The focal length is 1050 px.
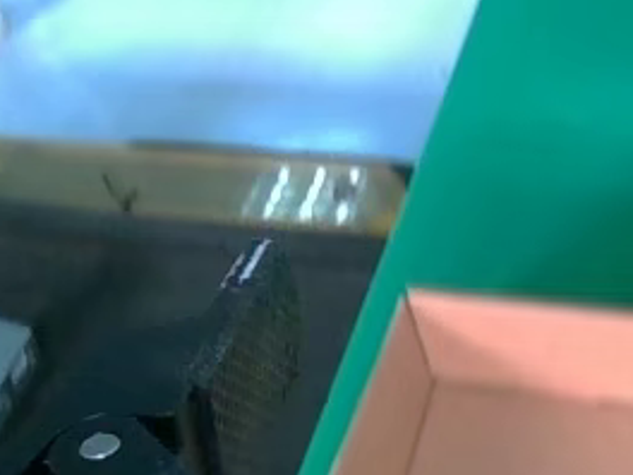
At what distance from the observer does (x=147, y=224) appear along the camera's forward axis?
548 millimetres

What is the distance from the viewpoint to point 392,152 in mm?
599

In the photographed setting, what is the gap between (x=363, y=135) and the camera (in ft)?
2.024

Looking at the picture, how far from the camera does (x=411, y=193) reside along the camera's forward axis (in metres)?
0.414

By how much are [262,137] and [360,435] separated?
0.348 m

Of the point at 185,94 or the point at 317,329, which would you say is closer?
the point at 317,329

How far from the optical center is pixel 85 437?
11.8 centimetres

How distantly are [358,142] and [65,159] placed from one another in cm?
15.3

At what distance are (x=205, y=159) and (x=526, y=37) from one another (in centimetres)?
19.3

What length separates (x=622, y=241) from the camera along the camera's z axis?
37.2 centimetres

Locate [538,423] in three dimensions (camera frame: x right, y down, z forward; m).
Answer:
(0.071, 0.060, 0.333)

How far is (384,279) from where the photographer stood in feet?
1.283

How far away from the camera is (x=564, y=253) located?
1.234 feet

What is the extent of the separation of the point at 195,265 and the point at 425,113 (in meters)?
0.173

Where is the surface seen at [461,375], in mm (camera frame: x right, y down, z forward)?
(48, 46, 348)

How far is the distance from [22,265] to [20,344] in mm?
81

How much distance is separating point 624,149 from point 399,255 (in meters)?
0.099

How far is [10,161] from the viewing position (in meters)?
0.608

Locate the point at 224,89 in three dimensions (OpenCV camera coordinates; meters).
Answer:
(-0.053, -0.091, 0.679)
